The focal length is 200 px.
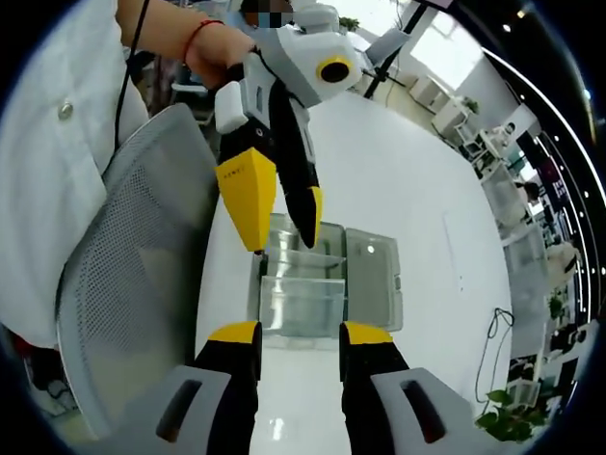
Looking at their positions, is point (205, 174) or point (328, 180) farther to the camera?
point (328, 180)

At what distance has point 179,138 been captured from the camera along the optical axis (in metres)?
0.22

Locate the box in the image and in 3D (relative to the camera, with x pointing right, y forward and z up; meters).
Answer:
(325,287), at (0.034, 0.299, -0.091)

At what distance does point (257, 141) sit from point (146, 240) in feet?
0.67

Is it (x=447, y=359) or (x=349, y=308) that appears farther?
(x=447, y=359)

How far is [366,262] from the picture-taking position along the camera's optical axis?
1.030 feet

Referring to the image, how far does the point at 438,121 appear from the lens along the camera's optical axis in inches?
109.14

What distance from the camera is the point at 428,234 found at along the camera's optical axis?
43.4 cm

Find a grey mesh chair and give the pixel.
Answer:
(138, 258)

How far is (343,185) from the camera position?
40.3cm

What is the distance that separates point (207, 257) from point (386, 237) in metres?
0.29

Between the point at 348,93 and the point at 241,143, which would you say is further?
the point at 348,93

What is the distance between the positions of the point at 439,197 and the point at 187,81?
3.753 ft

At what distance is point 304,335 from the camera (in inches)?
8.72

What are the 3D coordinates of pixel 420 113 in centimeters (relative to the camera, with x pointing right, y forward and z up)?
(232.0, 307.7, 227.4)

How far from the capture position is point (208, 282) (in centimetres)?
25.0

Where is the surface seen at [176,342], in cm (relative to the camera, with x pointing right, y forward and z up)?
(-16.5, 19.7, -15.0)

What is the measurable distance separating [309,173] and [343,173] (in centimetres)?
27.7

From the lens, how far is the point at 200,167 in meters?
0.28
